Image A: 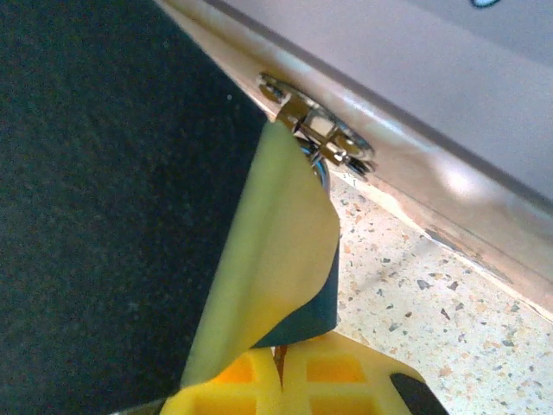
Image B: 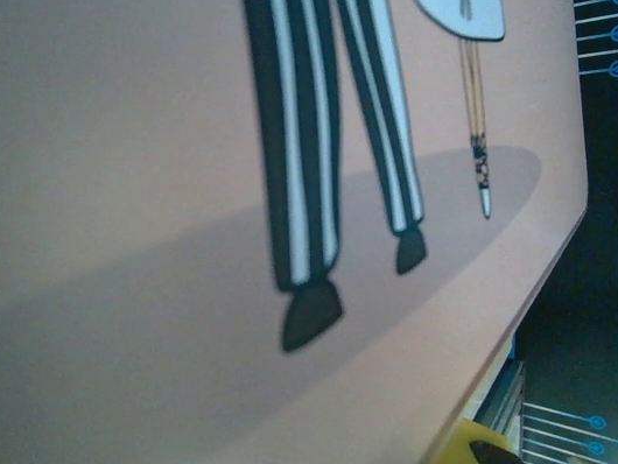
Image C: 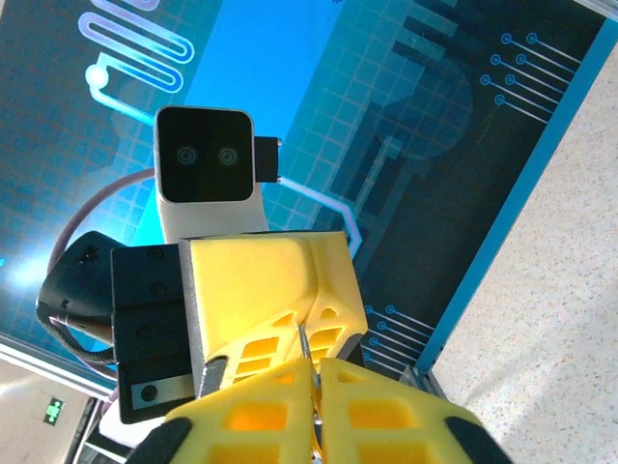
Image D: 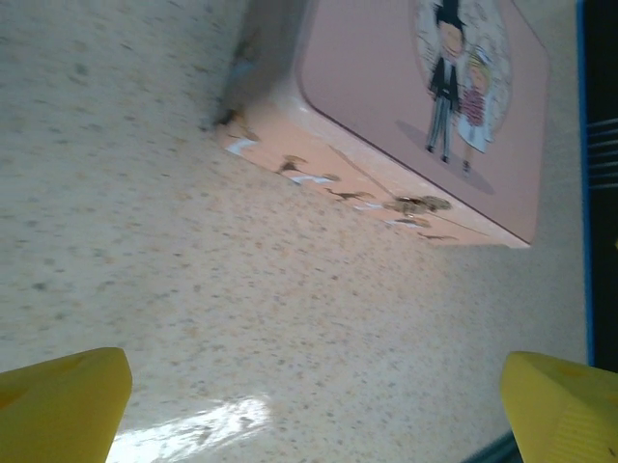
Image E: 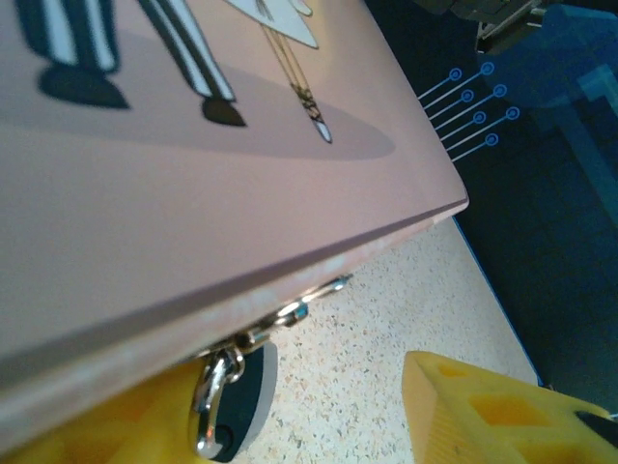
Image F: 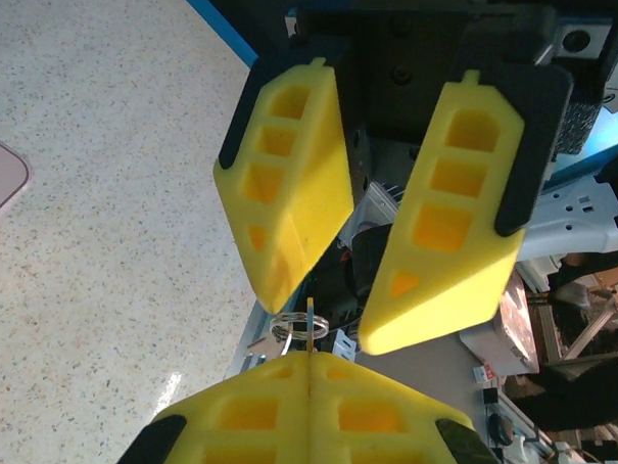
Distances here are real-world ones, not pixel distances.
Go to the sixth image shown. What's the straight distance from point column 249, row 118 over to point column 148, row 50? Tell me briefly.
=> Close to 44.9 centimeters.
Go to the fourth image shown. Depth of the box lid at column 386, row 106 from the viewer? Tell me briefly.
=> 18.8 centimeters or so.
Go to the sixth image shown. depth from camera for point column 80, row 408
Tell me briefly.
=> Somewhere near 29.6 centimeters.
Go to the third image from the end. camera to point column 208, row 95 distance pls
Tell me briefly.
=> 22.0 centimeters from the camera.
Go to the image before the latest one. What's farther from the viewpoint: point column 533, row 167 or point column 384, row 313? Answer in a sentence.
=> I'd go with point column 533, row 167.
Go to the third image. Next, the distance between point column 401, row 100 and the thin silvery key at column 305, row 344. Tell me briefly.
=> Estimated: 64.3 centimeters.
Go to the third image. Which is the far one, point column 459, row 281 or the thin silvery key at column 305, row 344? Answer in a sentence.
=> The more distant is point column 459, row 281.
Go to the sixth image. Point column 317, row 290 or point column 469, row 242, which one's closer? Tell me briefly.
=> Should be point column 469, row 242.
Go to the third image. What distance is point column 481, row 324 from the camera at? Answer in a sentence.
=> Point column 481, row 324 sits about 58.1 centimeters away.
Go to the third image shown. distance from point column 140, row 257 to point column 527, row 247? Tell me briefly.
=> Just about 56.2 centimeters.
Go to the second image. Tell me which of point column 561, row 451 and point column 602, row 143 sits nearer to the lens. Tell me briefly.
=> Point column 602, row 143, I think.
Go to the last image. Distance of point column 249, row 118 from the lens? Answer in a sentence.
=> The camera is 10.8 centimeters from point column 249, row 118.
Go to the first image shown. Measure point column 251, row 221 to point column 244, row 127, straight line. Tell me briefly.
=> Around 1.0 centimeters.
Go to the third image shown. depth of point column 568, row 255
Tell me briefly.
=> Close to 46.8 centimeters.
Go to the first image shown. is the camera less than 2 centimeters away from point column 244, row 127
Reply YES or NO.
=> NO
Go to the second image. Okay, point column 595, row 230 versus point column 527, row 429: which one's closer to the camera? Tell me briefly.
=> Going with point column 595, row 230.
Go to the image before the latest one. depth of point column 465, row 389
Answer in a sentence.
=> It's about 6.9 centimeters away.
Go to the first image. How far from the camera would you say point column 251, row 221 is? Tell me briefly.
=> About 3.9 centimeters from the camera.
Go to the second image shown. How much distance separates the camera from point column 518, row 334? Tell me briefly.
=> Around 61.9 centimeters.
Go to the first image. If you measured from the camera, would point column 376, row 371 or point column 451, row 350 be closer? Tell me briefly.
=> Looks like point column 376, row 371.
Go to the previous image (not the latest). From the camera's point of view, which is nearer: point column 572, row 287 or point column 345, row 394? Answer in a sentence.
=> That would be point column 345, row 394.
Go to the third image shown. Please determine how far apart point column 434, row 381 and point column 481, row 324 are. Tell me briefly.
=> Around 13.8 centimeters, point to point.
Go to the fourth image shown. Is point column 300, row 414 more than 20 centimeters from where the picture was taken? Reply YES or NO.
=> YES
